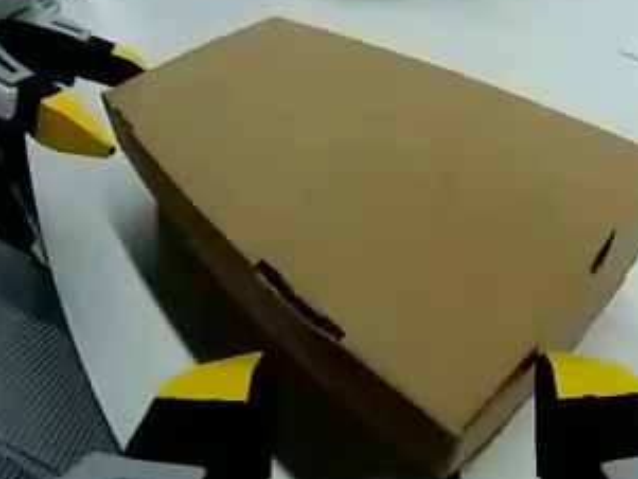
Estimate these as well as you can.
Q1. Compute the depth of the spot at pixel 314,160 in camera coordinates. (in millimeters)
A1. 159 millimeters

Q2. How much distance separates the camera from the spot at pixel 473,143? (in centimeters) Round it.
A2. 15 centimeters

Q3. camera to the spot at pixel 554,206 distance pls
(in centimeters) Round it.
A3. 12 centimeters

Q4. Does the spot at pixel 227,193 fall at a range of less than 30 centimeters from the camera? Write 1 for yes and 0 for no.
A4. 1

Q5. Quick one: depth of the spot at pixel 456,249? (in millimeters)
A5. 120 millimeters

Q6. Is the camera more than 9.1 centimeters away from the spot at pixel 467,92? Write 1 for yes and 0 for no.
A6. 1

